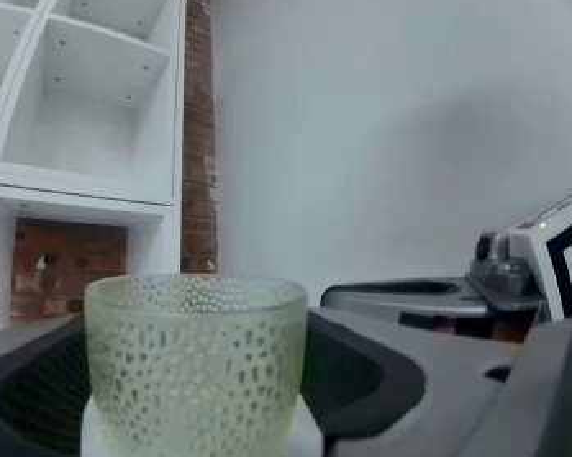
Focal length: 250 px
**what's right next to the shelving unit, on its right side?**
a strip of brick

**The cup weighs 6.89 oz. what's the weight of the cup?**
6.89 oz

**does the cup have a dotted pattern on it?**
Yes, the cup is covered in a dotted pattern.

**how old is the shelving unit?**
can't tell from the photo

**Which one is farther, camera-wise: point x=182, y=25 or the upright cup at x=199, y=411?**
Point x=182, y=25.

